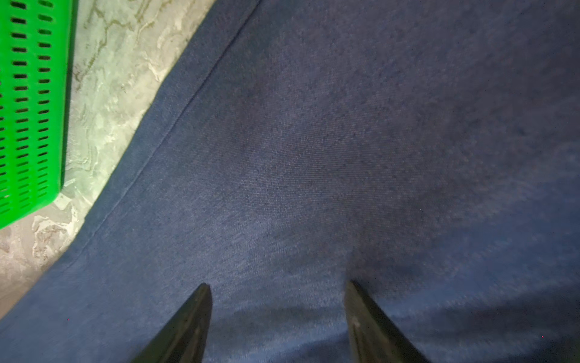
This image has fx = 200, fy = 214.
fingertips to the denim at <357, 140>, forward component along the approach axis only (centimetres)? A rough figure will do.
about 3 centimetres
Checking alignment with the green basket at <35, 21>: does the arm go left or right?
left
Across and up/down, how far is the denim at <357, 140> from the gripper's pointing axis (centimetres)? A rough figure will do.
right: 4 centimetres and up: 6 centimetres
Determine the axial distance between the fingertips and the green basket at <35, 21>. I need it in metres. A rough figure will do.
about 0.08 metres
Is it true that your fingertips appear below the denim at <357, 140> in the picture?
yes
